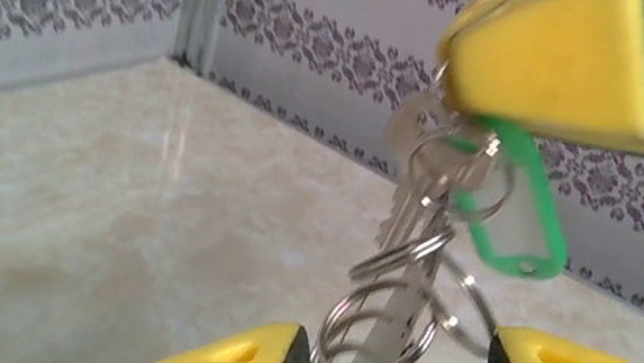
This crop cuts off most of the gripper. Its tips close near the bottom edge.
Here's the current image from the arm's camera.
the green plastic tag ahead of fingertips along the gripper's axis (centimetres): 4.5
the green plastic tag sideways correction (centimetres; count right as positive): 2.8
